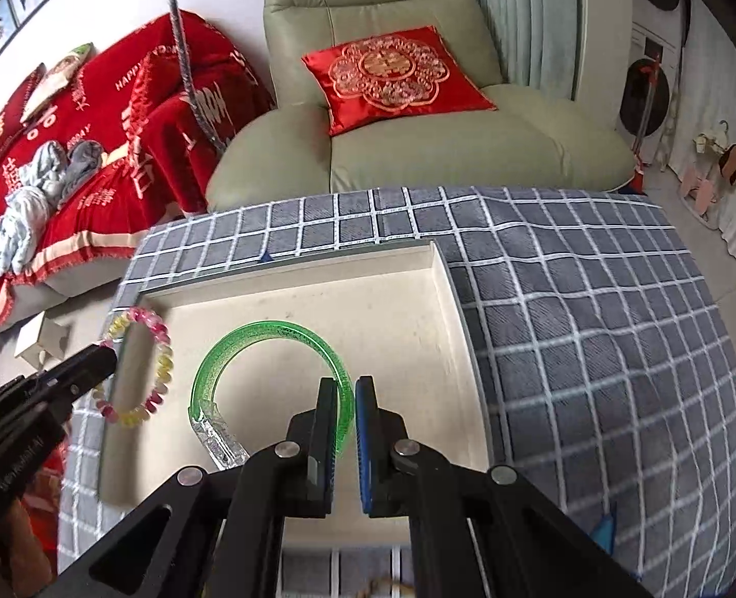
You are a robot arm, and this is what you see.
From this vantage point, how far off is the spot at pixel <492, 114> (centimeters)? 60.4 cm
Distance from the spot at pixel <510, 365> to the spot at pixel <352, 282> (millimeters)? 146 mm
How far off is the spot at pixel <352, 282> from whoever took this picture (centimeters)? 27.0 cm
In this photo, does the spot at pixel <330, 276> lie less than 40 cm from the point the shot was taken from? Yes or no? yes
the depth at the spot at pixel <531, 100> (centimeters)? 63.4 cm
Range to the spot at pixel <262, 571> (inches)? 1.4 in
